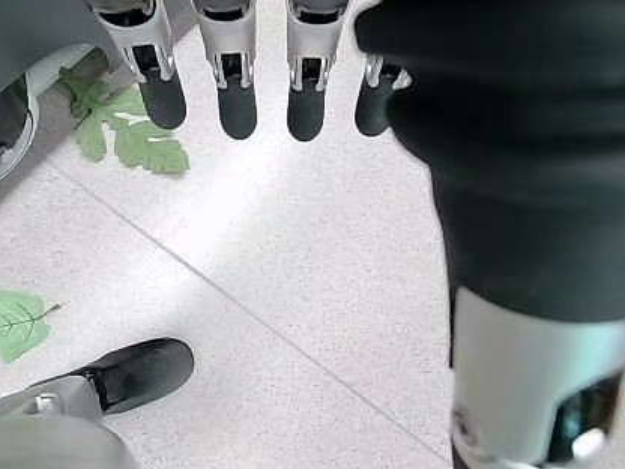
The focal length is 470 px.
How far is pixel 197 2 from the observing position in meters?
0.14

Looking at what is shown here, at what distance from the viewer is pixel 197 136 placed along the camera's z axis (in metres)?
0.64

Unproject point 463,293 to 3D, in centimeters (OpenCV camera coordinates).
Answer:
(2.3, 0.9, 7.1)

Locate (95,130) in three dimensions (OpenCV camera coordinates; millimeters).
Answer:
(-271, -129, 594)

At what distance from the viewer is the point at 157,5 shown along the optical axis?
0.418 ft

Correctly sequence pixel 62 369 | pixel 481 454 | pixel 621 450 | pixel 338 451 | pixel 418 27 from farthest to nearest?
1. pixel 621 450
2. pixel 338 451
3. pixel 62 369
4. pixel 481 454
5. pixel 418 27

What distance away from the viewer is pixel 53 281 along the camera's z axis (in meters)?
0.54

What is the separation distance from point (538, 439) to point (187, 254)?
560mm

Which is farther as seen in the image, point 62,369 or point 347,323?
point 347,323

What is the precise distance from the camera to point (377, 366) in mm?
644

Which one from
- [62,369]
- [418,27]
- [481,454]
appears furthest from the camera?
[62,369]

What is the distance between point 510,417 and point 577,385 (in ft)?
0.04

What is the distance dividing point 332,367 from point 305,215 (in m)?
0.21

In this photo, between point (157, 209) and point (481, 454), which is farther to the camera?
point (157, 209)

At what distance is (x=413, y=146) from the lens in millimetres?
67

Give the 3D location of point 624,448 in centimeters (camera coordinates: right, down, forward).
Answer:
(50.8, 35.0, 75.6)

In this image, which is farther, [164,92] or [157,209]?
[157,209]

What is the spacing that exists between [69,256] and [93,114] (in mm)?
181

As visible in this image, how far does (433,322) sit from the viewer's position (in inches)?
27.32

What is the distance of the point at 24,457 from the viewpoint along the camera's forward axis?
0.16 meters

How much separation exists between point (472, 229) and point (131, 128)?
0.62 m

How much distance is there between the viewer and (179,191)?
0.61m

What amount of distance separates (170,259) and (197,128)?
7.23 inches
